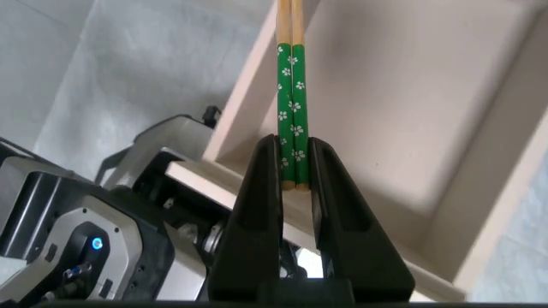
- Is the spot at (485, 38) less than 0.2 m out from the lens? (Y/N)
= N
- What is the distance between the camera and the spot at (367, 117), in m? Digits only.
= 0.478
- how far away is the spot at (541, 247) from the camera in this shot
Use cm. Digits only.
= 70.7
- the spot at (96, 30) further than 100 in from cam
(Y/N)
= N
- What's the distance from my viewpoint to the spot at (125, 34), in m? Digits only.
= 0.997
